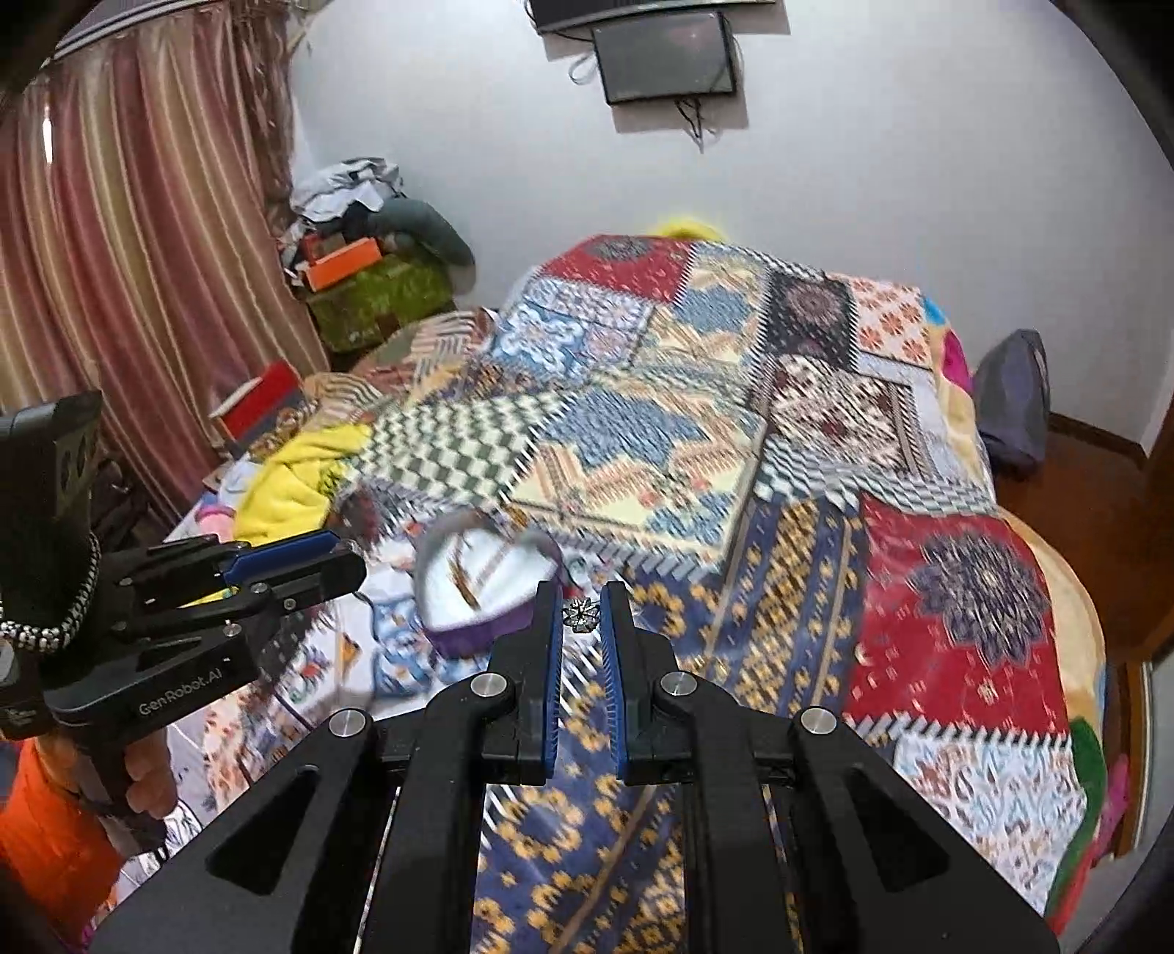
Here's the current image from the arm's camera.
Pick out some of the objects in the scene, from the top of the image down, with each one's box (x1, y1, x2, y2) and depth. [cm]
yellow cloth: [652, 218, 725, 242], 126.5 cm
patchwork bedspread: [184, 236, 1085, 952], 32.3 cm
orange box: [306, 237, 382, 292], 131.2 cm
green bag: [307, 249, 452, 354], 144.3 cm
red box: [209, 361, 301, 444], 100.7 cm
yellow cloth: [234, 425, 371, 546], 52.4 cm
purple heart-shaped box: [414, 509, 563, 658], 25.4 cm
gold jewelry: [449, 533, 512, 609], 27.1 cm

